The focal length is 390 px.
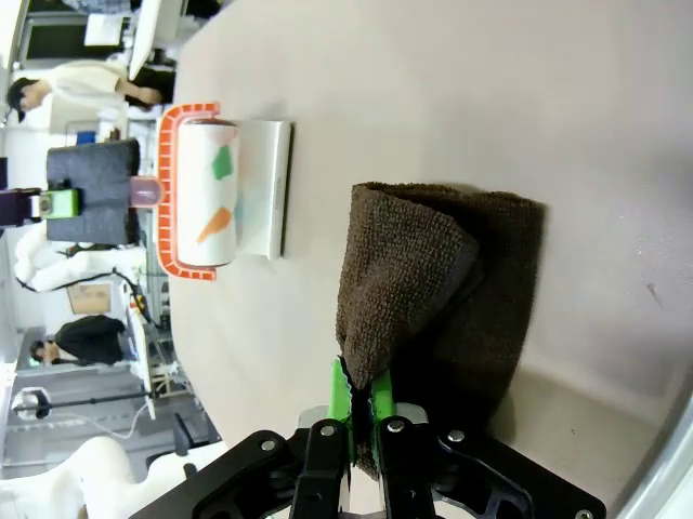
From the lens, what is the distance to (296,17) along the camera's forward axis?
0.260 m

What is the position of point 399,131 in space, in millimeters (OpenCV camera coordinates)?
(24, -68, 188)

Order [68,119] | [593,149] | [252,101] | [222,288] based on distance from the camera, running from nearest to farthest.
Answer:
1. [593,149]
2. [252,101]
3. [222,288]
4. [68,119]

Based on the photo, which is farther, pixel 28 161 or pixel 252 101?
pixel 28 161

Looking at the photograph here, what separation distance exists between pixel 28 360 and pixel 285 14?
18.585ft

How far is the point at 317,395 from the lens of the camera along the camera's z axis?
0.275 metres

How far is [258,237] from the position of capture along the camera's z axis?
0.294m

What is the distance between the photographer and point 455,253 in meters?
0.119

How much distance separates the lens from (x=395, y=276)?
0.125 metres

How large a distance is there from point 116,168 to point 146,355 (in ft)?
6.288

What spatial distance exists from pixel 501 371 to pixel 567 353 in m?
0.029

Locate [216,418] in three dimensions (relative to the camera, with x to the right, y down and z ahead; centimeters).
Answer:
(-19.4, 21.8, 51.9)

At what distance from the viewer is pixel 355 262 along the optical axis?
0.459ft

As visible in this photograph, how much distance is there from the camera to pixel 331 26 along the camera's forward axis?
0.738 ft

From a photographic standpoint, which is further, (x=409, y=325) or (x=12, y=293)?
(x=12, y=293)

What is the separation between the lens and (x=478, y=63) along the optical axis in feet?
0.476

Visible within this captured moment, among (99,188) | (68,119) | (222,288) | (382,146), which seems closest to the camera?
(382,146)

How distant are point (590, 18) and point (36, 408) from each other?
2.410m

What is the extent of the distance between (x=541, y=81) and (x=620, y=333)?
95 millimetres

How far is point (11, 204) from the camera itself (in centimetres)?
23.2

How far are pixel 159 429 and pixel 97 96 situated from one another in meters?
3.416

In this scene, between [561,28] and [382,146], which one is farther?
[382,146]

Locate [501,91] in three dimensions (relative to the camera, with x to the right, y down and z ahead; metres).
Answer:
(0.060, -0.071, 0.139)
